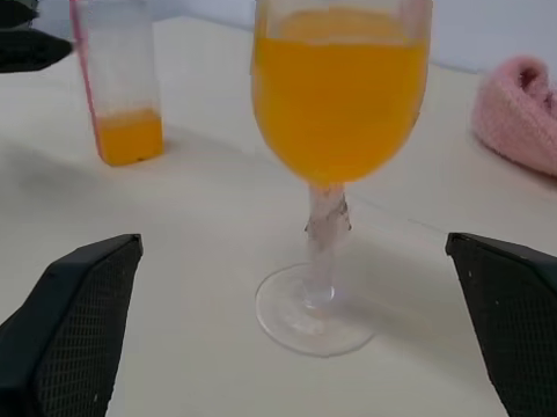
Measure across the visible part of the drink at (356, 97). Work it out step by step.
True size ≈ 6.4 cm
Edges: (254, 97), (422, 97)
Apparent size = 422 − 254 = 168 px
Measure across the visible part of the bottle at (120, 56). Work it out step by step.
True size ≈ 5.9 cm
Edges: (80, 64), (153, 51)
Apparent size = √((153 − 80)² + (64 − 51)²) = 74 px
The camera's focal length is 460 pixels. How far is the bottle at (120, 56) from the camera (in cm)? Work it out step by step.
Distance from the camera = focal length × true size / apparent size = 460 × 5.9 / 74 = 36.7 cm
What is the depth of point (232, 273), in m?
0.278
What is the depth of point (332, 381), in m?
0.216
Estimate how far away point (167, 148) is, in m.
0.420
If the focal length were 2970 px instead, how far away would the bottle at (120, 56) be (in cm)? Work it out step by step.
Distance from the camera = focal length × true size / apparent size = 2970 × 5.9 / 74 = 236.8 cm
